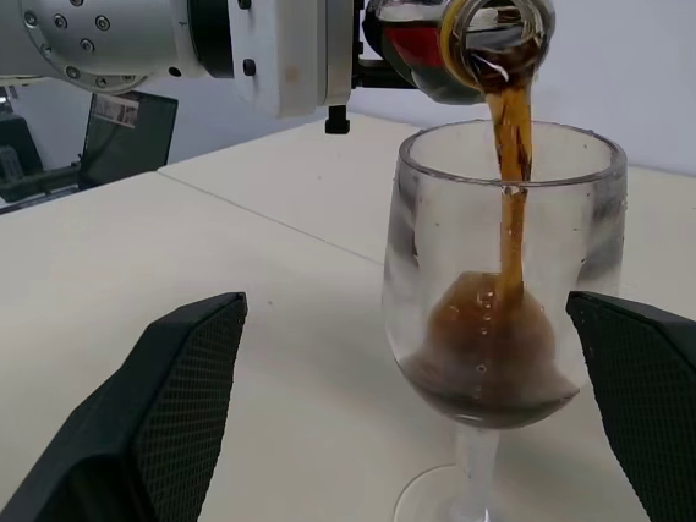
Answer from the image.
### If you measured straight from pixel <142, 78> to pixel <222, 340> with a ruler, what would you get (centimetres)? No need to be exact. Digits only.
19

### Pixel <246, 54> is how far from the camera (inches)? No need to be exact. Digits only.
7

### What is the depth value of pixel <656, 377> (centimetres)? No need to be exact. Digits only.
7

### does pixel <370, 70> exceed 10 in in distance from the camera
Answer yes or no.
No

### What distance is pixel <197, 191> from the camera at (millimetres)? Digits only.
601

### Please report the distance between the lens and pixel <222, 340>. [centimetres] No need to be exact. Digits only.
9

